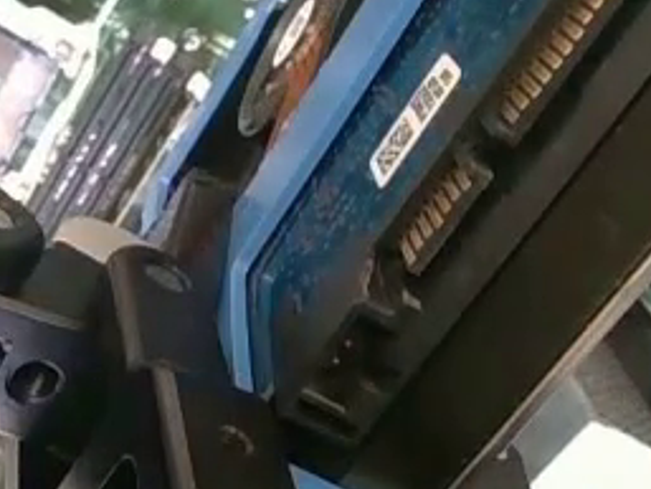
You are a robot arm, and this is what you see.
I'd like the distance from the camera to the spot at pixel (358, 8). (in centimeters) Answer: The camera is 14.7cm from the spot at pixel (358, 8).
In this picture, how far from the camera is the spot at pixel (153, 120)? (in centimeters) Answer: The depth is 44.8cm.
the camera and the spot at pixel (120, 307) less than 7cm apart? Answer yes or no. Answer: No
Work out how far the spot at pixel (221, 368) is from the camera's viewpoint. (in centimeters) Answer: 10.2cm from the camera.
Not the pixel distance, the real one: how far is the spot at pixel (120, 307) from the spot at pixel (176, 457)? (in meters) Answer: Somewhere around 0.026m.
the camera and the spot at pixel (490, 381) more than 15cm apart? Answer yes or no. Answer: No
